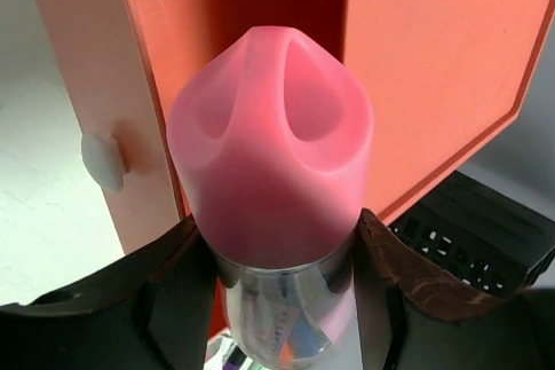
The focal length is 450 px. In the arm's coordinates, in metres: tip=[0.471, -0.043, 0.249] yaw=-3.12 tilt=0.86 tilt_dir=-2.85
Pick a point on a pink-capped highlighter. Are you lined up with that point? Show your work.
Pink-capped highlighter: at (271, 150)
Spot straight below the gripper: (12, 30)
Gap right in the image ≈ -0.025 m (measured in the arm's xy plane; from this camera angle, the point appears right of the landing spot)
Gap up in the image ≈ 0.053 m (measured in the arm's xy plane; from this camera angle, the point appears below the landing spot)
Image right, in the arm's axes = (cos(yaw), sin(yaw)) = (cos(-3.12), sin(-3.12)) = (-1.000, -0.022)
Image up, in the arm's axes = (-sin(yaw), cos(yaw)) = (0.022, -1.000)
Move = gap right × image right + gap up × image up = -0.025 × (-1.000, -0.022) + 0.053 × (0.022, -1.000) = (0.026, -0.052) m
Goal = tip + move = (0.471, -0.043) + (0.026, -0.052) = (0.497, -0.095) m
Length of the move = √(0.026² + (-0.052)²) = 0.058 m
Lined up (within 0.02 m)? 0.058 ≥ 0.02, so no
